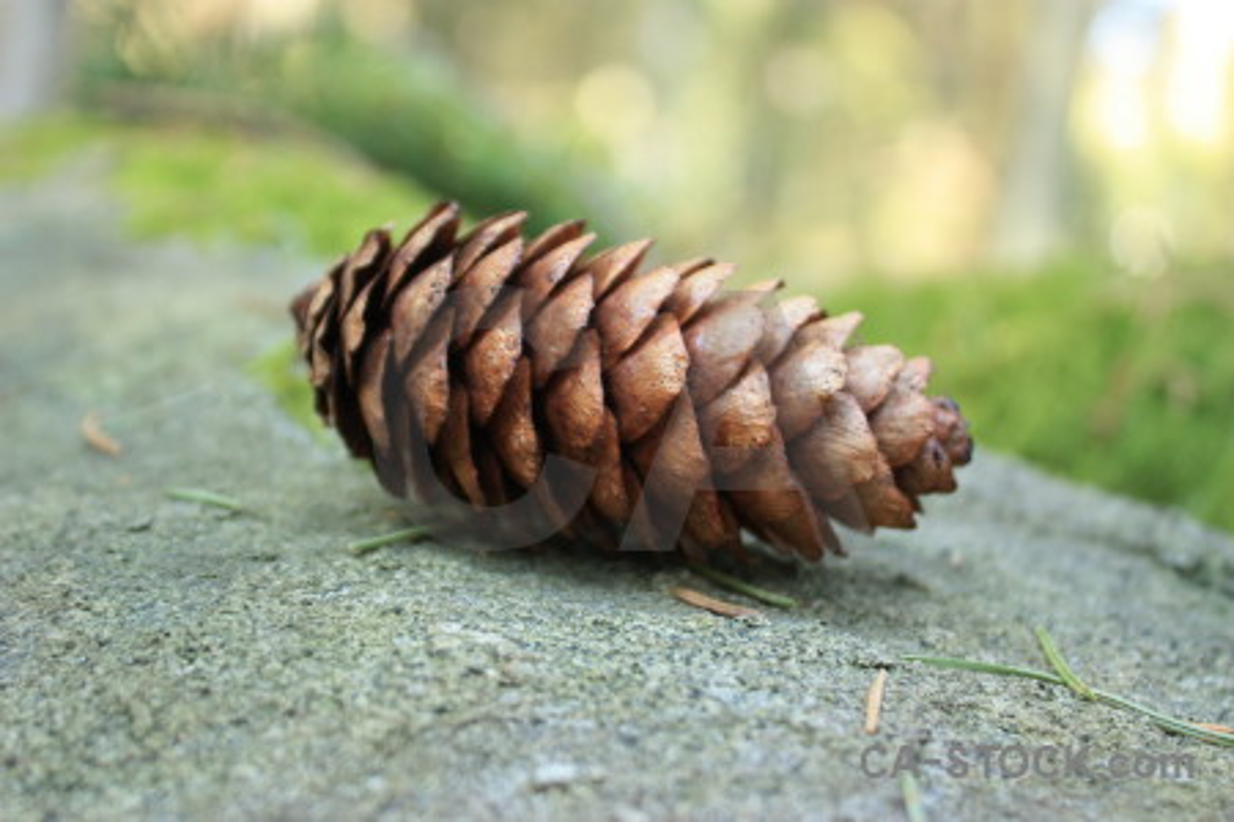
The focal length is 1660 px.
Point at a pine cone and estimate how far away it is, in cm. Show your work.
Location: (615, 395)
Endpoints: (297, 324), (966, 461)
Size in the image = √((966 - 297)² + (461 - 324)²) = 683 px
True size ≈ 5.2 cm
Depth = focal length · true size / size in the image = 1660 · 5.2 / 683 = 12.6 cm
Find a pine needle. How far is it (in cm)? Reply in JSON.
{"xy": [741, 587], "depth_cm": 12.7}
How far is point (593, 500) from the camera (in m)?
0.126
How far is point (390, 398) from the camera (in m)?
0.128
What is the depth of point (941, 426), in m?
0.126
